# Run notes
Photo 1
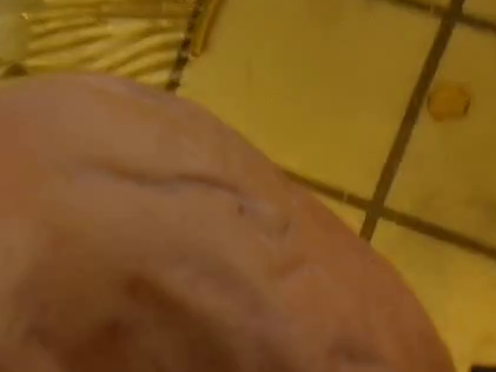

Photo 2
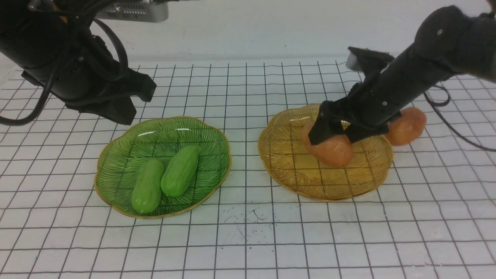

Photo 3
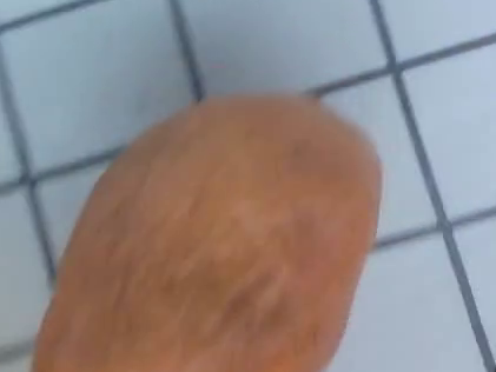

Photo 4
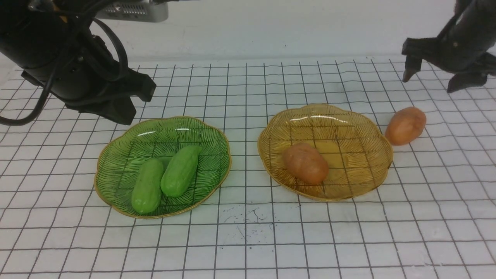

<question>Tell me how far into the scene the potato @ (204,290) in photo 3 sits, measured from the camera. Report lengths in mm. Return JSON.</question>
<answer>{"answer_mm": 196}</answer>
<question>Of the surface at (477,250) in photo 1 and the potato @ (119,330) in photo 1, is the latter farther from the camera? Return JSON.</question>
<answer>{"answer": false}</answer>
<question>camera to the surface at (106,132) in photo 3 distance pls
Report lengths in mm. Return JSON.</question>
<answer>{"answer_mm": 261}</answer>
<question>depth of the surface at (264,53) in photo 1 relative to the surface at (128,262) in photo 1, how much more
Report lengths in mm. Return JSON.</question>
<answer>{"answer_mm": 115}</answer>
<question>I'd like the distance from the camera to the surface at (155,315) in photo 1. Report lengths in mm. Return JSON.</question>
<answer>{"answer_mm": 98}</answer>
